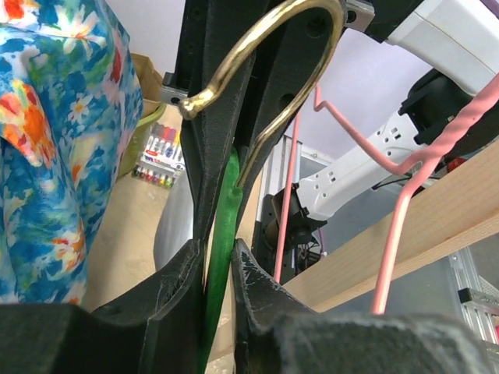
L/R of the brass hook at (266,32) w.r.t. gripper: Right
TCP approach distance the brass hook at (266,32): 50 millimeters
